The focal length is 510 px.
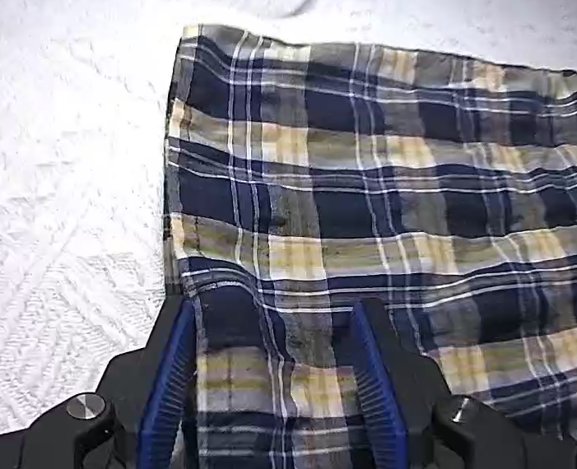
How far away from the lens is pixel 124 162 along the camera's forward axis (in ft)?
0.560

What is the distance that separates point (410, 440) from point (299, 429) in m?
0.057

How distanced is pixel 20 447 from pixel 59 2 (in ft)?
0.692

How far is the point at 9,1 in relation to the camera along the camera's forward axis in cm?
20.1

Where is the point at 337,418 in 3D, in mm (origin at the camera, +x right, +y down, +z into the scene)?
(14, 51, 133)

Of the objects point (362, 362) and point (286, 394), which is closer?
point (362, 362)

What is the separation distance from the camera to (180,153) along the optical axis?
15.7 centimetres

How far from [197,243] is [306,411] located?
0.188 ft

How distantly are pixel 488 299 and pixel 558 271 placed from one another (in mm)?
37

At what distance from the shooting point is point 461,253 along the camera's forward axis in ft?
0.552

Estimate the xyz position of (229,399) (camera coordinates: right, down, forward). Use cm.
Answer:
(-1.5, 4.2, 12.2)

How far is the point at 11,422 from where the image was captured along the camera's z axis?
0.390 feet

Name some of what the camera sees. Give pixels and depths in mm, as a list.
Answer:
- white textured cover (15, 150): 162 mm
- plaid pants (484, 200): 181 mm

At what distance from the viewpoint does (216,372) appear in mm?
124

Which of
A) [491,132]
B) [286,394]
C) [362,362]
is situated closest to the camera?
[362,362]

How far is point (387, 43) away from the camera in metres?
0.242

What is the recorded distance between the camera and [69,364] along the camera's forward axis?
132 millimetres

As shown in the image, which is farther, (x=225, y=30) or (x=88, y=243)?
(x=225, y=30)
